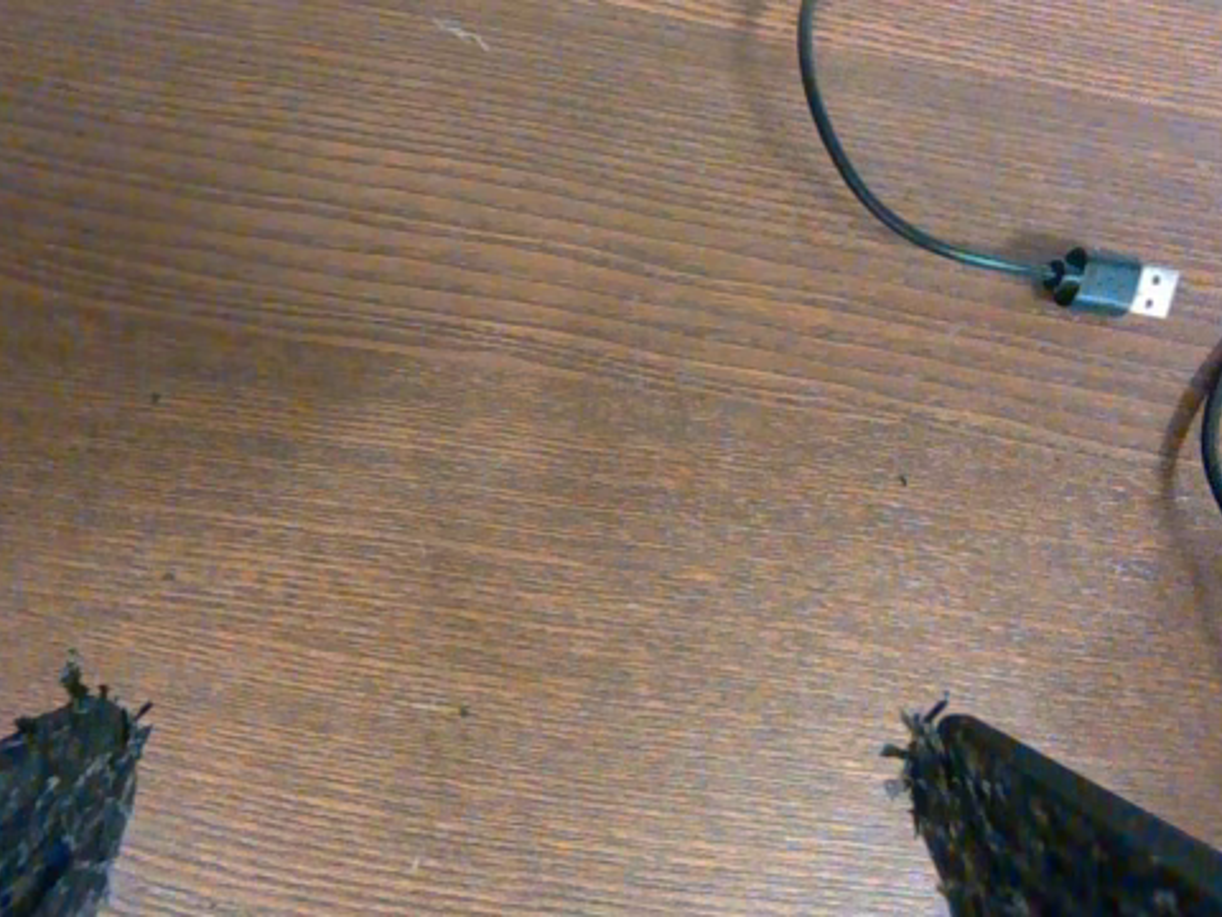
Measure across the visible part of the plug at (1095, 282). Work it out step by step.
Actual size: about 3.2 cm
Edges: (1048, 272), (1173, 299)
Size in the image = sqrt((1173 - 1048)^2 + (299 - 272)^2) = 128 px
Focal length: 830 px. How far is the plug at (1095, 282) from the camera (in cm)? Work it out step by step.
Depth = focal length * actual size / size in the image = 830 * 3.2 / 128 = 20.8 cm
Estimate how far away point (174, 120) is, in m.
0.209
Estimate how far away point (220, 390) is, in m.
0.196
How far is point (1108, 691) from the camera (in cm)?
19.7
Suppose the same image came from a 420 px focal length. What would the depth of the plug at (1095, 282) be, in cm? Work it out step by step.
Depth = focal length * actual size / size in the image = 420 * 3.2 / 128 = 10.5 cm
